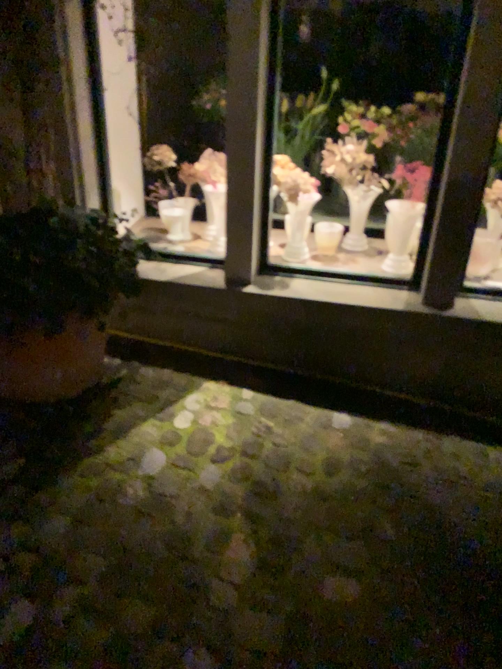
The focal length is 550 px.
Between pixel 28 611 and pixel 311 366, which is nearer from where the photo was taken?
pixel 28 611

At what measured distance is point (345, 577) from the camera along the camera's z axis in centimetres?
153

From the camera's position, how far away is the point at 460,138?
6.35 ft

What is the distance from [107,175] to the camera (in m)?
2.42

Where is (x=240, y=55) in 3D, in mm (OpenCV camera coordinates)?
(-35, -1013, 2031)

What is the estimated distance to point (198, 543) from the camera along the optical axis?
5.21ft

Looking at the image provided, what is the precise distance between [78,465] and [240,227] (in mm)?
1110

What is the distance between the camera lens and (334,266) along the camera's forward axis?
8.10 feet

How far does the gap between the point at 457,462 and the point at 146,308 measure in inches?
56.6

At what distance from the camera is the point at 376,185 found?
2646mm

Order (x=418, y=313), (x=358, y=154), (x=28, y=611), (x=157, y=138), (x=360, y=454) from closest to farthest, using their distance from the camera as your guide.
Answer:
(x=28, y=611), (x=360, y=454), (x=418, y=313), (x=358, y=154), (x=157, y=138)

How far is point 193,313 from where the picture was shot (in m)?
2.42

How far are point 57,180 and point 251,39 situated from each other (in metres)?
0.97

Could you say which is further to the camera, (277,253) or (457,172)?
(277,253)

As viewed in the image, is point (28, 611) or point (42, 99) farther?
point (42, 99)

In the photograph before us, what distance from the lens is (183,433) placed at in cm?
200

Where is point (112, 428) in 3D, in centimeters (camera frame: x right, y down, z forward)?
(-50, 37, 199)

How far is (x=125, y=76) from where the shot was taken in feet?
7.25

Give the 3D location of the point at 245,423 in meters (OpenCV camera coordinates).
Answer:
(-0.02, 0.37, 2.09)

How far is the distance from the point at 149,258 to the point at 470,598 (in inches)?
63.0

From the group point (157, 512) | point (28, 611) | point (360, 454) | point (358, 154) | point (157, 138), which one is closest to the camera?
point (28, 611)

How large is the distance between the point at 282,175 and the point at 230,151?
0.94ft

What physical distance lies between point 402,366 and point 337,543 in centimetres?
91
